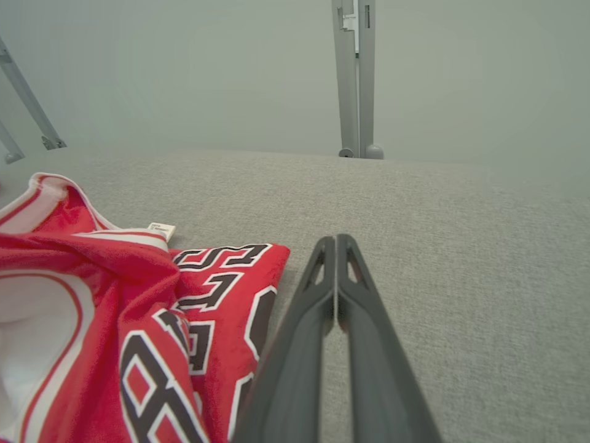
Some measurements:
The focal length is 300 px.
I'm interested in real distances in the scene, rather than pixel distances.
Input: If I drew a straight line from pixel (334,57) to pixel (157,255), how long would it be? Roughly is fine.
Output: Best guess: 0.54 meters.
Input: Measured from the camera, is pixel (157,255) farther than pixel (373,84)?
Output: no
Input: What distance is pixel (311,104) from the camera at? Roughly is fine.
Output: 0.65 meters or so.
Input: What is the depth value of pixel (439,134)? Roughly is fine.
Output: I'd say 0.59 meters.
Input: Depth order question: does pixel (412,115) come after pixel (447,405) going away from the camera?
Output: yes
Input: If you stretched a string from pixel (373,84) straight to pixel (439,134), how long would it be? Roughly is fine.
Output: Roughly 0.17 meters.
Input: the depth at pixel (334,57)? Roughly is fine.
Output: Depth: 0.57 meters.
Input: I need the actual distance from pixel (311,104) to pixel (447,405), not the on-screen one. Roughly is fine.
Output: Around 0.61 meters.
